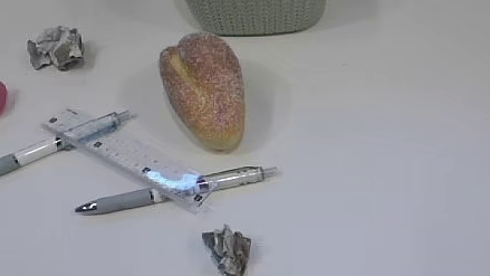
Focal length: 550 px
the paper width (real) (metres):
0.028
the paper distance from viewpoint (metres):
0.360
